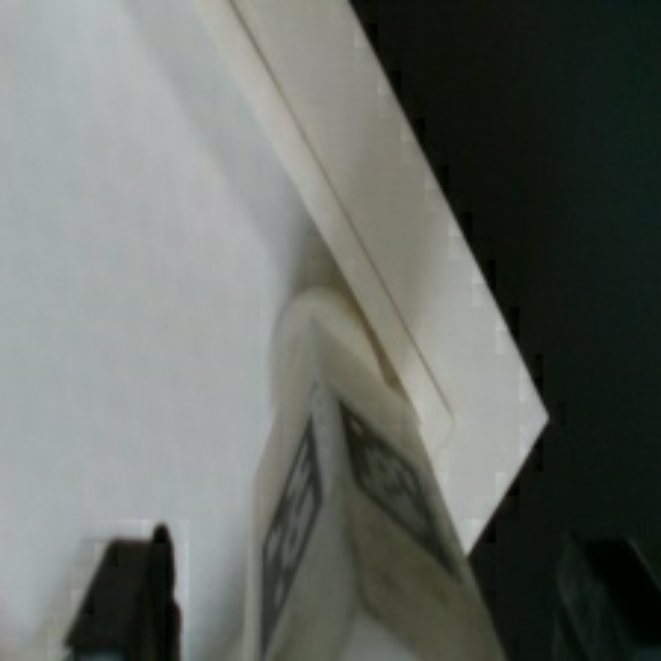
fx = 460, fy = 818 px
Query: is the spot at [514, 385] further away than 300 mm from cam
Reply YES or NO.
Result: NO
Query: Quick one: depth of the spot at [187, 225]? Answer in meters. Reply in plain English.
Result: Along the camera's viewing axis, the spot at [187, 225] is 0.144 m out.
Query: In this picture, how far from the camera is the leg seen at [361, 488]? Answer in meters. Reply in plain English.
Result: The leg seen at [361, 488] sits 0.077 m from the camera.
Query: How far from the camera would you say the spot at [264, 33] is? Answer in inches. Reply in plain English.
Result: From where the picture was taken, the spot at [264, 33] is about 4.5 in away.
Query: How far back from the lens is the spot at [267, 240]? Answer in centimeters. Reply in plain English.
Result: The distance between the lens and the spot at [267, 240] is 14.8 cm.
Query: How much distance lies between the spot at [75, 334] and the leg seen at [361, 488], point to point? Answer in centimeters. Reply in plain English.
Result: The actual distance between the spot at [75, 334] and the leg seen at [361, 488] is close to 10.9 cm.
